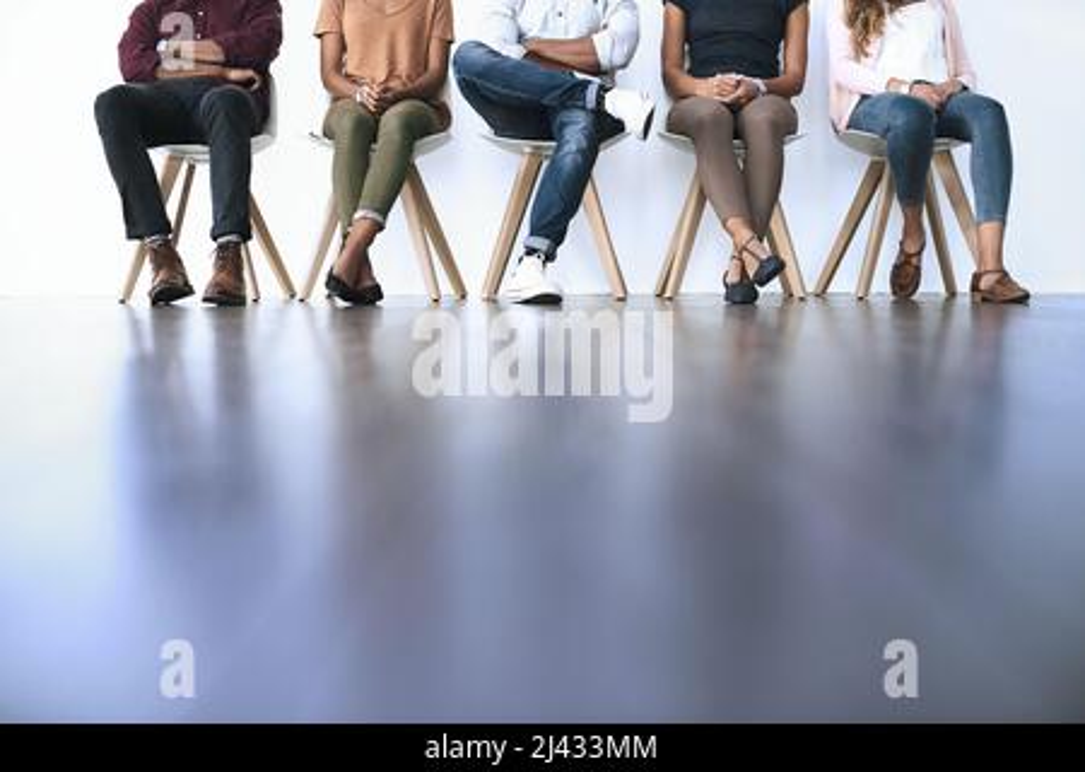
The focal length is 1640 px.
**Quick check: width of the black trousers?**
Approximately 1.5 ft

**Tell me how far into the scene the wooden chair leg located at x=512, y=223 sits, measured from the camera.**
Approximately 15.9 ft

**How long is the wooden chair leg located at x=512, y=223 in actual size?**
Approximately 1.5 ft

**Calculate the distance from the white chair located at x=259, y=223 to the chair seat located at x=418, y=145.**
Approximately 2.1 ft

